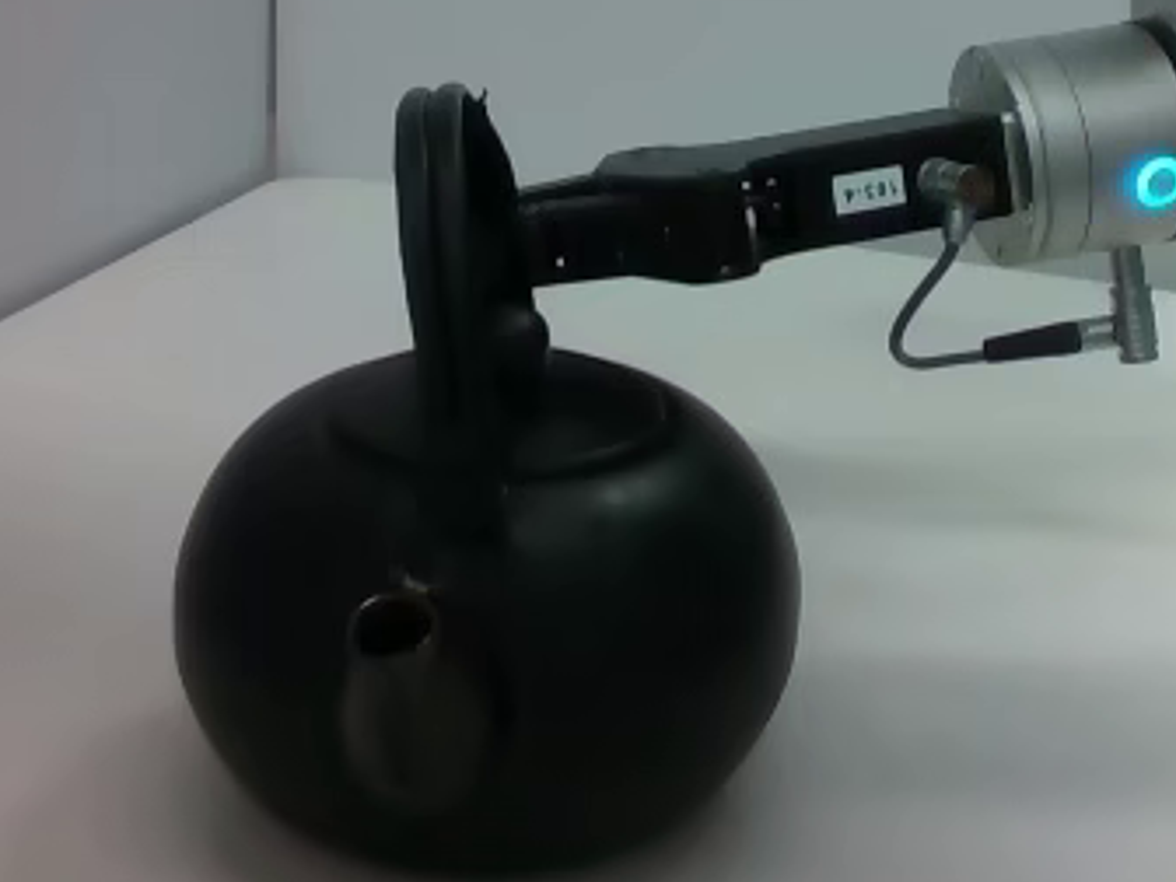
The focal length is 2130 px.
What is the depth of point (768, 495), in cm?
46.4
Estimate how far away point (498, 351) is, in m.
0.44
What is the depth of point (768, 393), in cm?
72.5
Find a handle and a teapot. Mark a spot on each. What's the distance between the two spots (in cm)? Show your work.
Handle: pixel (449, 239), depth ~ 43.1 cm
Teapot: pixel (491, 624), depth ~ 40.0 cm
Gap in the image plane ~ 7.2 cm
Depth gap = 43.1 - 40.0 = 3.1 cm
Distance = sqrt(gap in the image plane**2 + depth gap**2) = sqrt(7.2**2 + 3.1**2) = 7.8 cm
